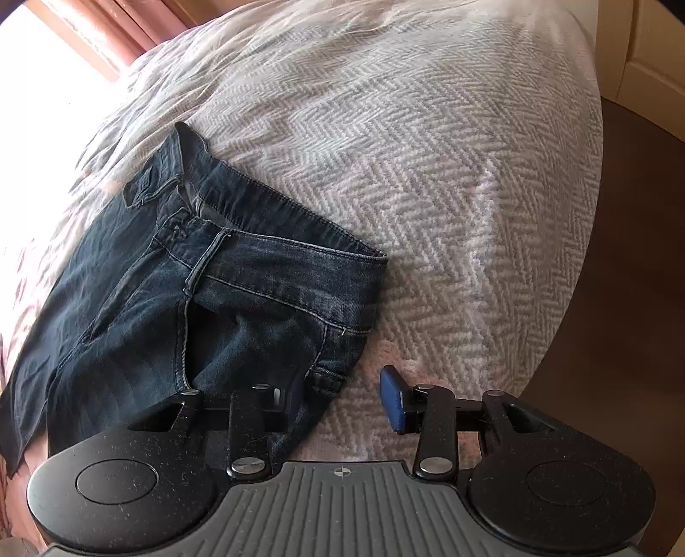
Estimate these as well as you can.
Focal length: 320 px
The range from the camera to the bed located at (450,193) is 16.5 centimeters.
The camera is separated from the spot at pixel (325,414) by 15.7 centimeters.
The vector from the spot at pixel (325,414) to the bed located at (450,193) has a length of 13.8 centimeters.
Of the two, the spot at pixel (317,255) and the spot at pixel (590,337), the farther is the spot at pixel (590,337).
